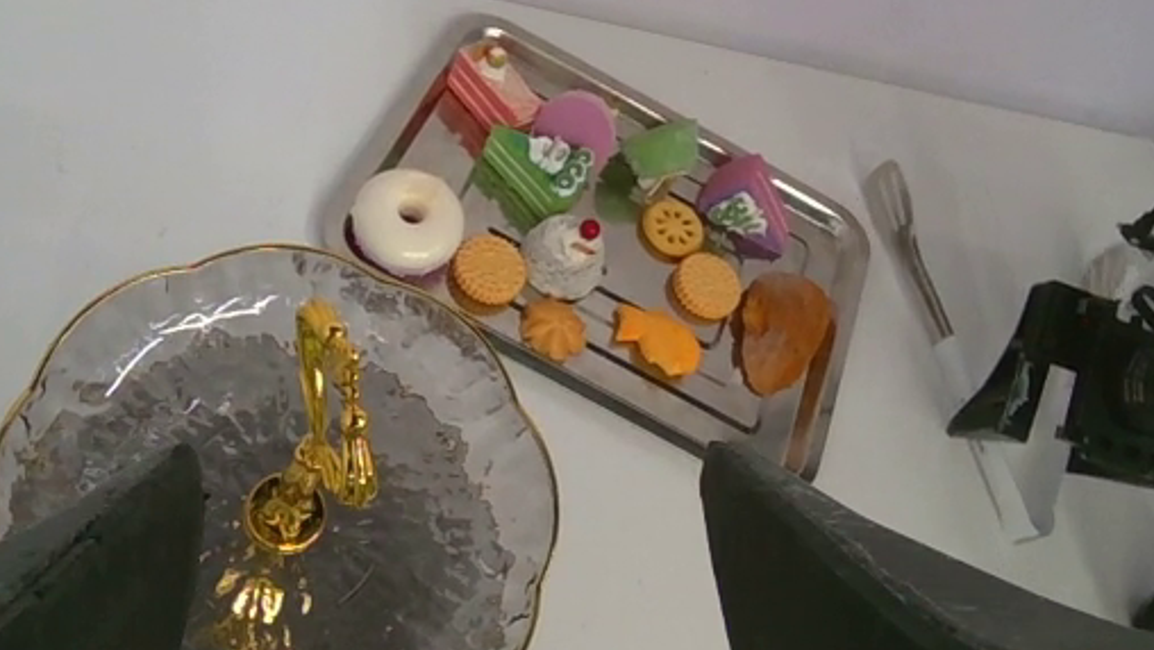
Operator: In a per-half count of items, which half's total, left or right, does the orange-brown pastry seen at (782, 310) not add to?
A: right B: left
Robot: B
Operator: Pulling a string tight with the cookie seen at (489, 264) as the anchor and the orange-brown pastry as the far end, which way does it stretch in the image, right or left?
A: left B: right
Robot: B
